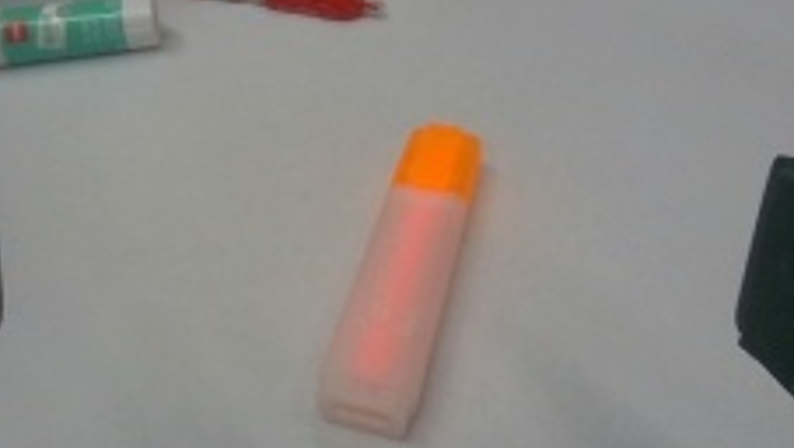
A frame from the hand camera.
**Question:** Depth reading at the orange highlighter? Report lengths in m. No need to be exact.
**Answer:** 0.19m

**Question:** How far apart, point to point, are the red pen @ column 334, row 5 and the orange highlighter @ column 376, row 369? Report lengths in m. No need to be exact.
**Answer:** 0.22m

